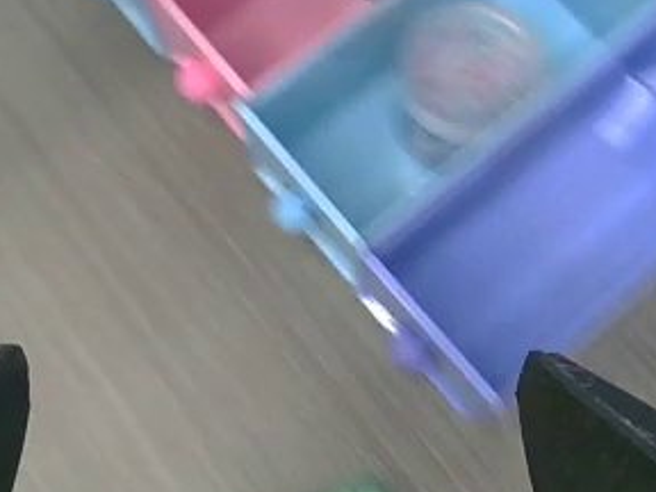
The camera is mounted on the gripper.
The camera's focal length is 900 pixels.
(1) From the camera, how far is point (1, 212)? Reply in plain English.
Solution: The distance from the camera to point (1, 212) is 16.4 inches.
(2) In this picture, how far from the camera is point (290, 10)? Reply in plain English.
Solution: Along the camera's viewing axis, point (290, 10) is 17.2 inches out.
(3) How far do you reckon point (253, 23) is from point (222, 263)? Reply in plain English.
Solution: The actual distance between point (253, 23) and point (222, 263) is close to 4.7 inches.
